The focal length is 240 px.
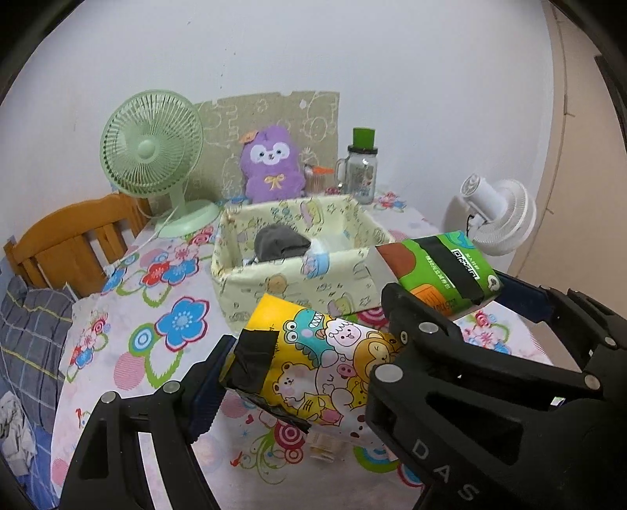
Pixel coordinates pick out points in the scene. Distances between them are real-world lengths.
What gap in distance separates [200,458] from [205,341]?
145 mm

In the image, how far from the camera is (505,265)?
105.5 centimetres

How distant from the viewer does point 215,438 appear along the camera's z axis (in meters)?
0.176

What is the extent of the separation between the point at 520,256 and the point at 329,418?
4.639 feet

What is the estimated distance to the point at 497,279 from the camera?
0.116 meters

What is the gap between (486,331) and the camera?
265mm

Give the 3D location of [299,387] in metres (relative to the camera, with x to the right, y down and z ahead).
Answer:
(-0.007, 0.045, 0.087)

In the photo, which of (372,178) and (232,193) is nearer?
(372,178)

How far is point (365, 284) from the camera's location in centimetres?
26.6

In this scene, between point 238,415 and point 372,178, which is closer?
point 238,415

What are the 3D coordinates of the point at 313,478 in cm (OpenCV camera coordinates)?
(-0.2, 17.5, 15.2)

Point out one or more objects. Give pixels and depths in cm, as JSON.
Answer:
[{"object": "yellow cartoon tissue pack", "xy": [325, 368], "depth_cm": 9.0}]

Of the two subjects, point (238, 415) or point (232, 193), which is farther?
point (232, 193)

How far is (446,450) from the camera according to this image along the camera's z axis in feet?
0.119

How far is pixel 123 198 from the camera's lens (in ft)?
1.592

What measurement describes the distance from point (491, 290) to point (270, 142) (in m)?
0.552

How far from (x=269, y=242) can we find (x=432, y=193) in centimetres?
69.2

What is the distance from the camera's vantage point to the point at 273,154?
1.630ft
